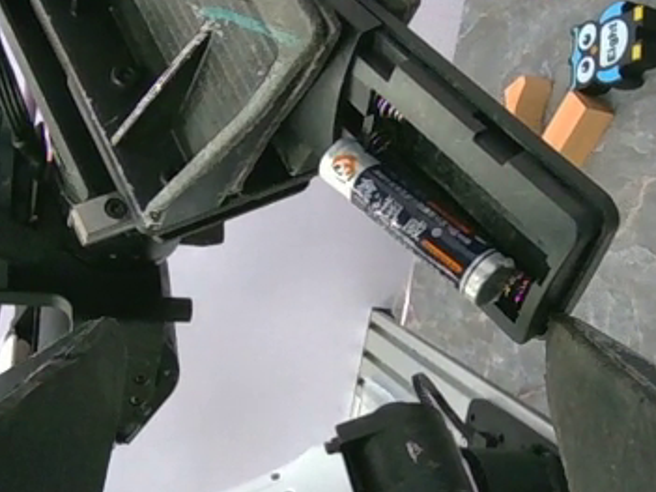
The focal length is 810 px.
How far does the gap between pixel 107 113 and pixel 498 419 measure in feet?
1.50

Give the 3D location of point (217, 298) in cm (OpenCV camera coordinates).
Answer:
(-10.2, 4.9, 75.7)

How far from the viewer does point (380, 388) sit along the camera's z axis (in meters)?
0.78

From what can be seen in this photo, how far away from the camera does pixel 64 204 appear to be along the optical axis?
0.29 m

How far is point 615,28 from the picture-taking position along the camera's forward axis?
509 millimetres

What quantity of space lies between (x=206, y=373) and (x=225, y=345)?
0.03 meters

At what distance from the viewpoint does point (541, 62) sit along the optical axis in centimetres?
61.0

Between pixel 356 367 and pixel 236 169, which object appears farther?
pixel 356 367

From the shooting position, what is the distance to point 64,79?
221 millimetres

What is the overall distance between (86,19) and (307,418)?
0.66 m

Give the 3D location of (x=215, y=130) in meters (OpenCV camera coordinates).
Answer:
(-0.026, -0.027, 0.190)

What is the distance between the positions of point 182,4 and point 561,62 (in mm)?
462

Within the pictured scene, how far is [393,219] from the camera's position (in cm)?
15.0

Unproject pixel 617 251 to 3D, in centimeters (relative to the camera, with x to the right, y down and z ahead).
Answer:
(18.4, 0.4, 51.0)

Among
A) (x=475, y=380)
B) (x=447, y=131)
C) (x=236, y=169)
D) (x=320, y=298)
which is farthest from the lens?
(x=320, y=298)

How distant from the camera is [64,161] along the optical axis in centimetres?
22.4

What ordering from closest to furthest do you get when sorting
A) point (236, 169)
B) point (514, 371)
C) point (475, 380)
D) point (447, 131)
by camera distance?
1. point (447, 131)
2. point (236, 169)
3. point (514, 371)
4. point (475, 380)

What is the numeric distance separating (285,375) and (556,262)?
68.9 cm

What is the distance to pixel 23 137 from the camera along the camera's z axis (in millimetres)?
274

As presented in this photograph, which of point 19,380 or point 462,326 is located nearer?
point 19,380

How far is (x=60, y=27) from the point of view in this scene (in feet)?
0.69

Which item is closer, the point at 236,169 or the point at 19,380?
the point at 19,380

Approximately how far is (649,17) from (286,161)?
366mm
